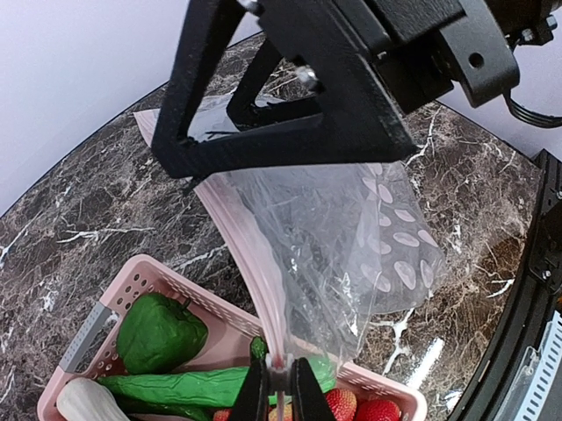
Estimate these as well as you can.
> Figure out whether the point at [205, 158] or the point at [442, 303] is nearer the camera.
The point at [205, 158]
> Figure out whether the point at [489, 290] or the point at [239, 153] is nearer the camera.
The point at [239, 153]
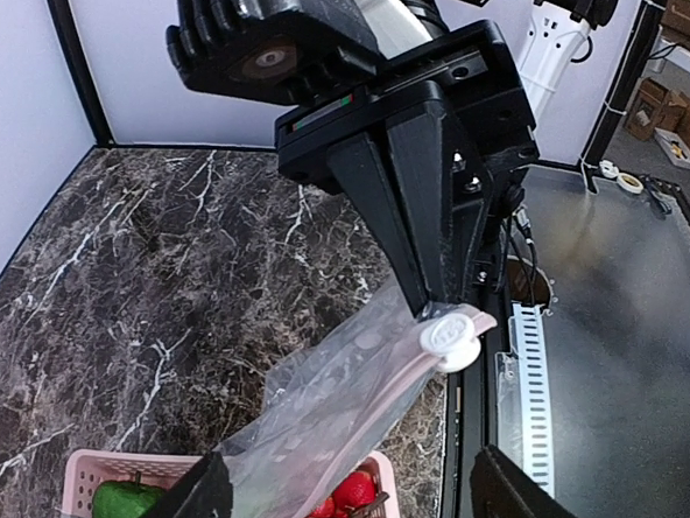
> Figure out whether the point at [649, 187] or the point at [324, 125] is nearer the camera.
The point at [324, 125]
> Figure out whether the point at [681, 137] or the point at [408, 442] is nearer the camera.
The point at [408, 442]
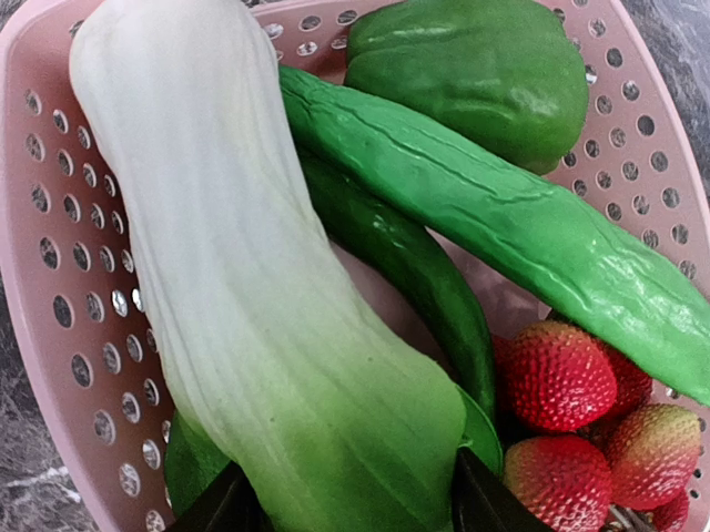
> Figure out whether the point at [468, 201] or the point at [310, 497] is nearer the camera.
The point at [310, 497]
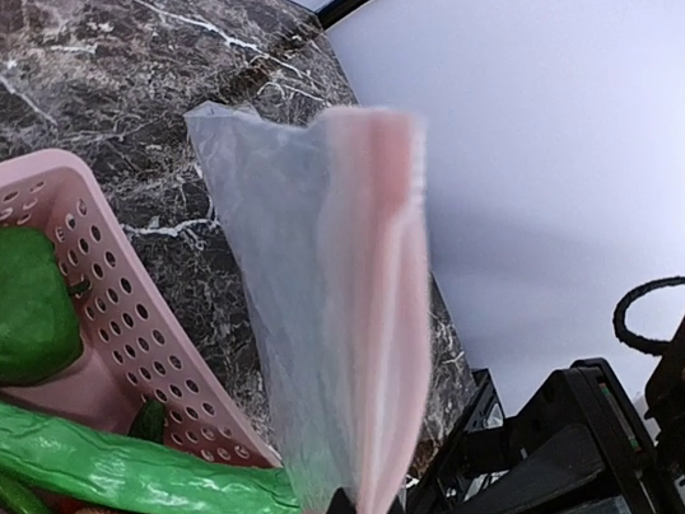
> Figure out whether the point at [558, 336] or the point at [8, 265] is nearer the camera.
The point at [8, 265]
